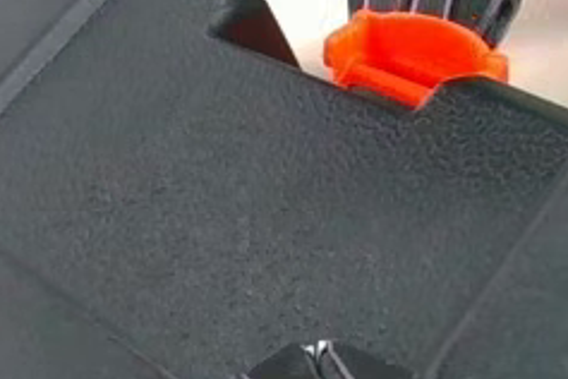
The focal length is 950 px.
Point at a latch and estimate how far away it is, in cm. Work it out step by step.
Location: (413, 51)
Opposite edges: (324, 45), (508, 75)
Span in the image = sqrt((508 - 324)^2 + (75 - 45)^2) = 186 px
Real span ≈ 2.7 cm
Distance from the camera = focal length * real span / span in the image = 950 * 2.7 / 186 = 13.8 cm
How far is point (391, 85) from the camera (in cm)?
13.5
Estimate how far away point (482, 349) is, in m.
0.105
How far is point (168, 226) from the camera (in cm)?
12.7
